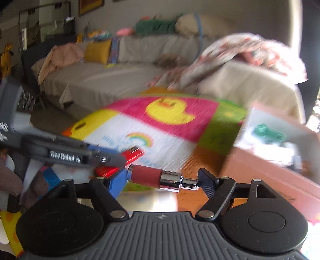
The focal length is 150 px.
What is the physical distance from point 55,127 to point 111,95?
854 mm

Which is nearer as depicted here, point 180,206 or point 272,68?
point 180,206

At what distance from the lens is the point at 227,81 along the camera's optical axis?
1.298 ft

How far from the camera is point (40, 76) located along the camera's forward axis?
120.1 cm

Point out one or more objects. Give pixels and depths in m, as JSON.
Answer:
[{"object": "tube", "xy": [157, 178], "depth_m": 0.127}, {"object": "lighter", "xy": [132, 153], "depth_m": 0.229}]

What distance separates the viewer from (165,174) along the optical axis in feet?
0.425

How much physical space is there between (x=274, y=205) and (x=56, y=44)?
2584mm

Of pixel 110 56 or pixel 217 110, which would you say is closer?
pixel 217 110

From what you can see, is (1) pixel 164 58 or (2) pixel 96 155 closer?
(2) pixel 96 155

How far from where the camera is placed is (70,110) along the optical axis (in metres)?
1.128

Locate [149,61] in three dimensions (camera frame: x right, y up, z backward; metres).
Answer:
(-0.103, 0.621, -1.159)

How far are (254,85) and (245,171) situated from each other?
30.6 centimetres

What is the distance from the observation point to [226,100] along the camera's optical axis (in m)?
0.432

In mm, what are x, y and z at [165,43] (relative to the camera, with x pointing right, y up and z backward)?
(24, 717, -1016)

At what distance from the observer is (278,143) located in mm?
246

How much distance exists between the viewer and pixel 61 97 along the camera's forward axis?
3.196 feet

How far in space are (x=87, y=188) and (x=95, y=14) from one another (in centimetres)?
230.2

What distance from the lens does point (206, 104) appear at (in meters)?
0.402
